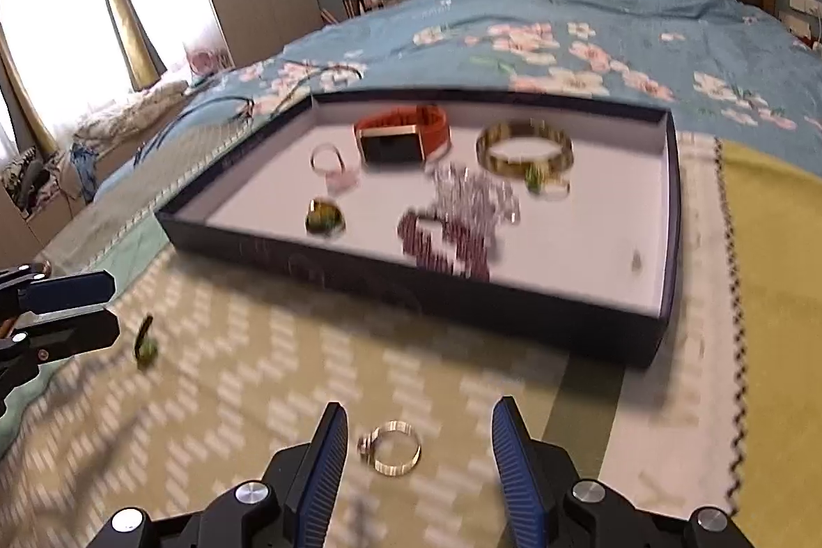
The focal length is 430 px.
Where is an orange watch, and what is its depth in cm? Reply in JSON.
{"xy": [409, 134], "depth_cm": 25.8}
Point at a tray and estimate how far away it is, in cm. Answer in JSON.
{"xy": [625, 207], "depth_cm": 20.9}
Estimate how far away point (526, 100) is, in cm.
26.9
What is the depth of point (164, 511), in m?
0.139
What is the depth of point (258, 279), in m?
0.226
